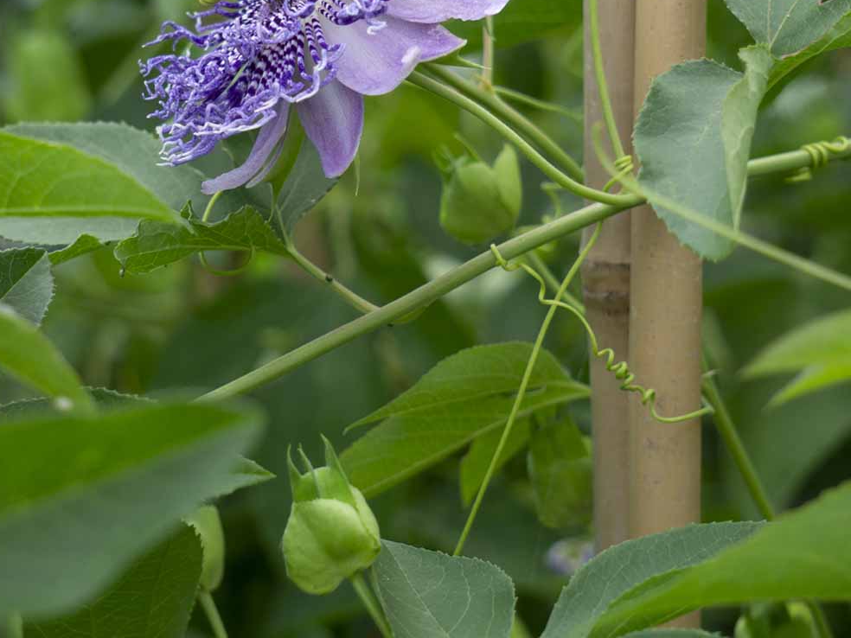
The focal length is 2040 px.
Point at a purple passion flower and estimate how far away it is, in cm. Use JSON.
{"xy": [318, 22], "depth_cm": 43.3}
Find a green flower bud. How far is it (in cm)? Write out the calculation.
Pixel: (327, 528)
Edge pixels: (323, 437), (327, 592)
Apparent span = √((327 − 323)² + (592 − 437)²) = 155 px
True span ≈ 3.2 cm
Depth = focal length × true span / apparent span = 2040 × 3.2 / 155 = 42.1 cm
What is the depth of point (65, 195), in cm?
36.2
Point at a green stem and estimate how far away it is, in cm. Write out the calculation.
Pixel: (460, 277)
Edge pixels: (206, 396), (849, 142)
Apparent span = √((849 − 206)² + (396 − 142)²) = 691 px
True span ≈ 14.5 cm
Depth = focal length × true span / apparent span = 2040 × 14.5 / 691 = 42.8 cm
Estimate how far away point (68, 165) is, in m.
0.36
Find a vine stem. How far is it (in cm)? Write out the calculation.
Pixel: (520, 391)
Edge pixels: (455, 553), (598, 226)
Apparent span = √((598 − 455)² + (553 − 226)²) = 357 px
True span ≈ 7.8 cm
Depth = focal length × true span / apparent span = 2040 × 7.8 / 357 = 44.6 cm
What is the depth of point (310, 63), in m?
0.43
